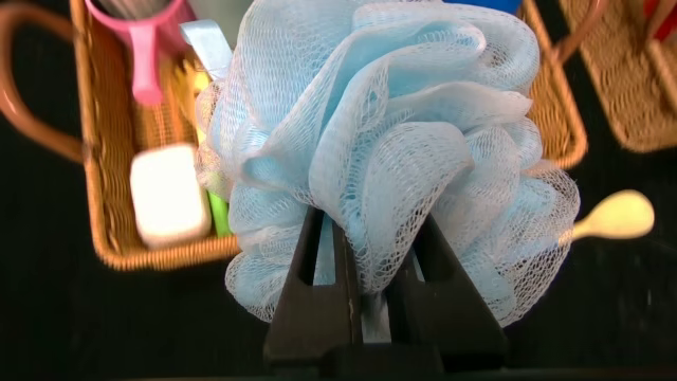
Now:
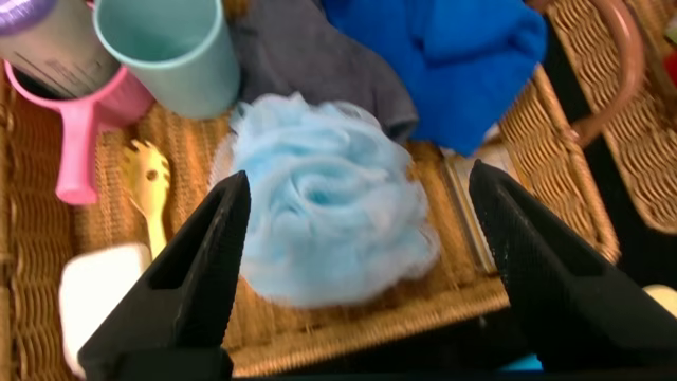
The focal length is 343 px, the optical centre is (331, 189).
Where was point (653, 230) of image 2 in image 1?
[625, 148]
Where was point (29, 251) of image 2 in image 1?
[108, 143]
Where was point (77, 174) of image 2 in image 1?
[148, 77]
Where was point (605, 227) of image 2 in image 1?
[578, 129]
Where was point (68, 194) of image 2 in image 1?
[141, 92]
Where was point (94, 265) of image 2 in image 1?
[157, 158]
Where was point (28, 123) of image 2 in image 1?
[100, 44]
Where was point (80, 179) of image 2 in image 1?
[151, 81]
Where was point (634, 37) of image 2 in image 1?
out of view
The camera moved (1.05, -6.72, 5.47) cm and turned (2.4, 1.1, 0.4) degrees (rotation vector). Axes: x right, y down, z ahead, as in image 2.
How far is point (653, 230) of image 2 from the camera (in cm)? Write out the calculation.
Match in image 1: (625, 148)
Lens distortion: small
With the camera's turn undone = (625, 148) rotated by (-2.4, -1.1, -0.4) degrees = (612, 161)
Shift in y = 161 - 230 = -69 px
Pixels from centre = 161 - 189 = -28 px
Depth = (focal length * move down - pixels from centre * move ahead) / shift = (343 * (-6.72) - (-28) * 5.47) / (-69) = (-2304.96 - (-153.16)) / (-69) = -2151.8 / (-69) = 31.2 cm
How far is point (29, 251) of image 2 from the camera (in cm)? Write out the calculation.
Match in image 1: (108, 143)
Lens distortion: small
With the camera's turn undone = (108, 143) rotated by (-2.4, -1.1, -0.4) degrees = (99, 159)
Shift in y = 159 - 251 = -92 px
Pixels from centre = 159 - 189 = -30 px
Depth = (focal length * move down - pixels from centre * move ahead) / shift = (343 * (-6.72) - (-30) * 5.47) / (-92) = (-2304.96 - (-164.1)) / (-92) = -2140.86 / (-92) = 23.3 cm
